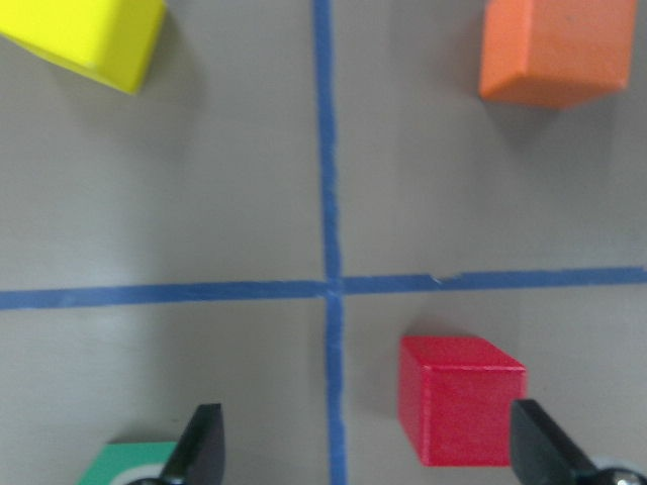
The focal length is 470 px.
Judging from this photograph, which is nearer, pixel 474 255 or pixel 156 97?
pixel 156 97

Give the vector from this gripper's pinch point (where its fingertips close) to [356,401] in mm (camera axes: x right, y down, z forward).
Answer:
(4, 29, 98)

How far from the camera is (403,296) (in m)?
0.26

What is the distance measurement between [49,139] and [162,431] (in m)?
0.16

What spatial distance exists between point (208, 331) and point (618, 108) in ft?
0.82

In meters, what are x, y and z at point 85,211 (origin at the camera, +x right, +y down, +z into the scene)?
(-0.122, -0.017, 0.238)

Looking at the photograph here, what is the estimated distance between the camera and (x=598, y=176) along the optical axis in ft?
0.84

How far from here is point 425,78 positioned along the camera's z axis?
244 mm

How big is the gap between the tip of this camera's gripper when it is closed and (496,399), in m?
0.08

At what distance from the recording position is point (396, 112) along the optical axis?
0.24 meters

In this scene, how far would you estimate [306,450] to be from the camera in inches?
10.20

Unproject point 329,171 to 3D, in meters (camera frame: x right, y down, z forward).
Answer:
(0.002, -0.038, 0.246)

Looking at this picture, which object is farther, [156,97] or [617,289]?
[617,289]

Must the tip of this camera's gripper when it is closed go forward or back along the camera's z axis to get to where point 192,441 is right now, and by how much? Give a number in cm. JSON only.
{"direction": "back", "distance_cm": 3.8}

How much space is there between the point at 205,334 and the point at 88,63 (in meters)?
0.14

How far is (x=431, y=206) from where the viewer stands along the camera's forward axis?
251 mm

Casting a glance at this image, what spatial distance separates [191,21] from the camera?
9.16 inches

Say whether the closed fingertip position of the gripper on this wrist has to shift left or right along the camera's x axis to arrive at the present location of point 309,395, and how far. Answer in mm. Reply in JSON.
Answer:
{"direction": "left", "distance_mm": 21}

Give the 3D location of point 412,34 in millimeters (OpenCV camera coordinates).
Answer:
(45, -108, 241)

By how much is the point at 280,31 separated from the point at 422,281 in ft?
0.49

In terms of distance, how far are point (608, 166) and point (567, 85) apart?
0.07 metres

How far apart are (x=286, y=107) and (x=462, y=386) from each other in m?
0.16

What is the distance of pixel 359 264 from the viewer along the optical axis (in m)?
0.25

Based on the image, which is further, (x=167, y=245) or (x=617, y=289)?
(x=617, y=289)

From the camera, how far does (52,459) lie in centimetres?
24.9
